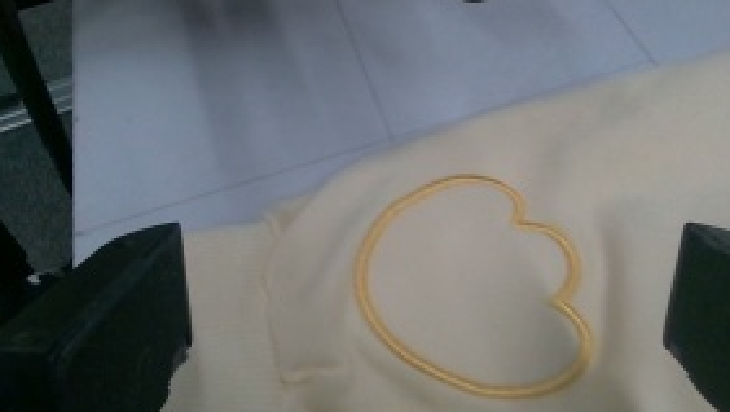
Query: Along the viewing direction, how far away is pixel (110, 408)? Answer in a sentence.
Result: The camera's distance to pixel (110, 408) comes out to 2.7 inches.
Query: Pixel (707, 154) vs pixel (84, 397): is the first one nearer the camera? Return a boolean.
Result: false
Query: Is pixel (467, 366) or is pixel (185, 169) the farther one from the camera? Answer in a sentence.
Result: Measured from the camera, the farther of pixel (467, 366) and pixel (185, 169) is pixel (185, 169).
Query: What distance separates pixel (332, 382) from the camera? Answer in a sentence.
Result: Seen from the camera, pixel (332, 382) lies at a depth of 5.0 inches.
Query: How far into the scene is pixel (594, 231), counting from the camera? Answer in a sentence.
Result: In camera coordinates, pixel (594, 231) has a depth of 5.7 inches.
